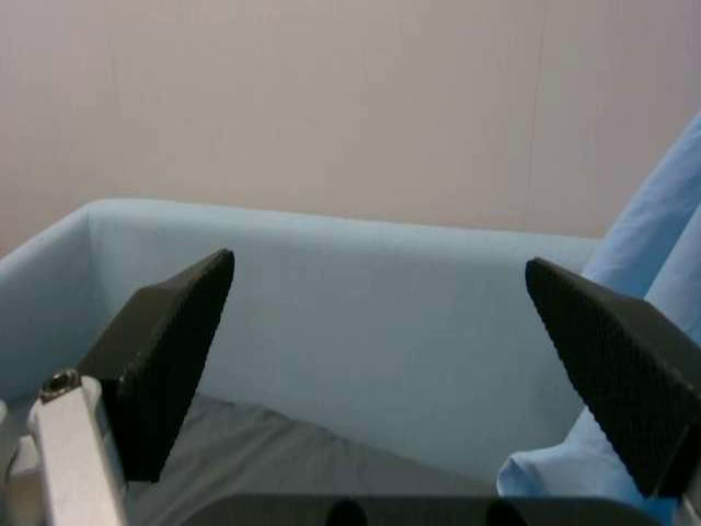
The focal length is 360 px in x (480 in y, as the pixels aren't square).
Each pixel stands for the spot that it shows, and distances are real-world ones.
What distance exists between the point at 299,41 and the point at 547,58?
0.349 m

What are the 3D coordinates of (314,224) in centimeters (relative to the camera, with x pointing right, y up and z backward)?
(-4.1, 3.9, -46.0)

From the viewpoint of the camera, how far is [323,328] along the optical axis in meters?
0.454

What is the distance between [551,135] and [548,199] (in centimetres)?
6.1

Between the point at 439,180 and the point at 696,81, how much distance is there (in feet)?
0.949

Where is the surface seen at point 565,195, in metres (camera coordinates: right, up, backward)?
(0.282, 0.067, -0.453)

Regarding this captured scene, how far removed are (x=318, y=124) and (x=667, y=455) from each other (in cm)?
53.3

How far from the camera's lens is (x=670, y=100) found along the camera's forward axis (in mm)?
406

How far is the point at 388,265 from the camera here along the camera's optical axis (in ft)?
1.356

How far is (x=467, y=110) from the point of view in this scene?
1.577ft

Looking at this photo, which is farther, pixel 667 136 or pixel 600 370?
pixel 667 136

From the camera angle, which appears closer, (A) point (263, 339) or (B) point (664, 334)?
(B) point (664, 334)

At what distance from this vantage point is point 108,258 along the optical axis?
57.9 cm

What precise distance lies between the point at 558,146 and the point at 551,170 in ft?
0.076

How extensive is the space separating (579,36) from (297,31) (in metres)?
0.386

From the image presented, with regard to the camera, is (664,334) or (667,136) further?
(667,136)

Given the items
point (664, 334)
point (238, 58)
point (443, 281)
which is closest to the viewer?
point (664, 334)

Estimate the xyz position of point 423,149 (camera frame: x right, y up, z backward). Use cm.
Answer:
(10.9, 12.3, -50.6)

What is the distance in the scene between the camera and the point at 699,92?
39.7cm

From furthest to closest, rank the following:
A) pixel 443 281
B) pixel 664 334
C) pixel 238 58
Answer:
pixel 238 58 → pixel 443 281 → pixel 664 334

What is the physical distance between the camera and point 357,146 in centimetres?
53.9

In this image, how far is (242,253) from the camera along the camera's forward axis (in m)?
0.482

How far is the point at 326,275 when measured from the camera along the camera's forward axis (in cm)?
44.1
